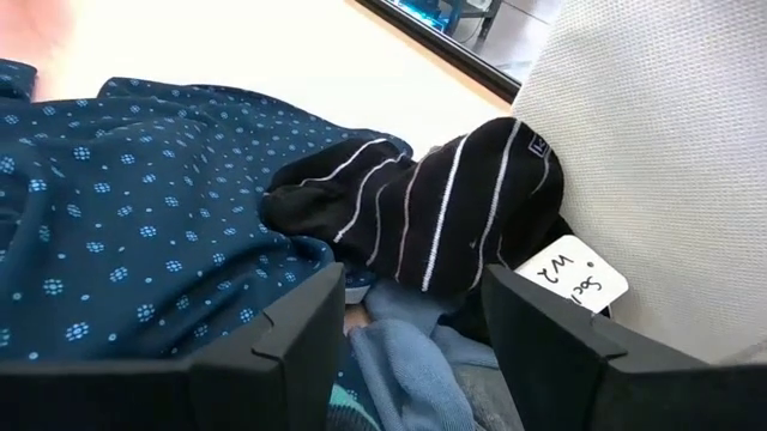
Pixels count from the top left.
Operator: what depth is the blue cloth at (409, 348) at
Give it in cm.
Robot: Close to 15.9 cm.
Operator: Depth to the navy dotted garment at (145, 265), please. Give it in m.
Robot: Around 0.122 m.
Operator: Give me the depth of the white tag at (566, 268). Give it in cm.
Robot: 17.5 cm.
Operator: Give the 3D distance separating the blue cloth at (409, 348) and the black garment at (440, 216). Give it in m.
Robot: Just about 0.056 m.
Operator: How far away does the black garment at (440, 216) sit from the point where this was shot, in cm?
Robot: Maybe 16.5 cm.
